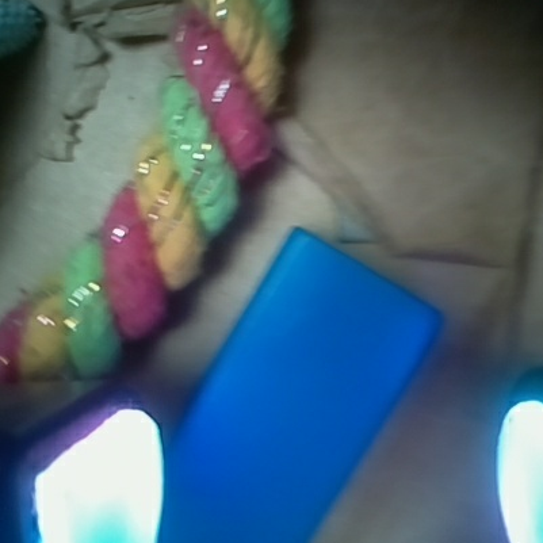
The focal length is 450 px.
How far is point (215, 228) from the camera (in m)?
0.075
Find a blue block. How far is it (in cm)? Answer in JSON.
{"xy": [295, 417], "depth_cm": 7.6}
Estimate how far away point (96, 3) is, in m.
0.084
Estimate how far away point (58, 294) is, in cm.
7.3
